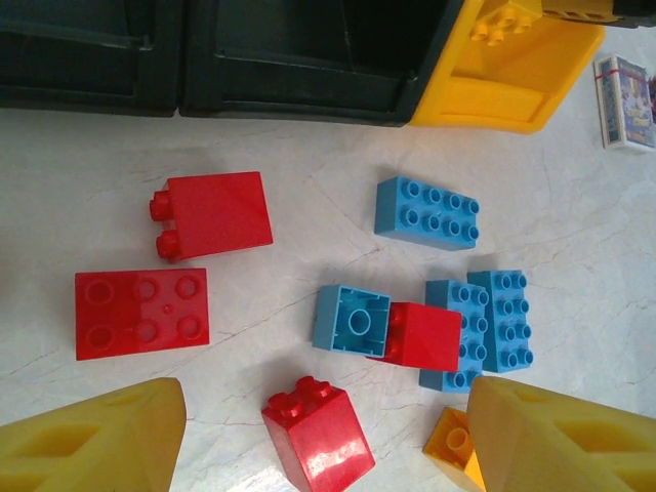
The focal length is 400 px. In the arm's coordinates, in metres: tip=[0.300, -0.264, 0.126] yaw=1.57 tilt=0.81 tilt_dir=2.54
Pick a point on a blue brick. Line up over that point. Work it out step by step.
Blue brick: at (417, 212)
Spot straight below the gripper: (206, 362)
Gap right in the image ≈ 0.105 m
Gap up in the image ≈ 0.077 m
Image right, in the arm's axes = (cos(yaw), sin(yaw)) = (cos(1.57), sin(1.57)) = (0.001, 1.000)
Image up, in the arm's axes = (-sin(yaw), cos(yaw)) = (-1.000, 0.001)
Move = gap right × image right + gap up × image up = 0.105 × (0.001, 1.000) + 0.077 × (-1.000, 0.001) = (-0.077, 0.105) m
Goal = tip + move = (0.300, -0.264) + (-0.077, 0.105) = (0.223, -0.159) m
Length of the move = √((-0.077)² + 0.105²) = 0.130 m
Lined up before the move (within 0.02 m)? 0.130 ≥ 0.02, so no
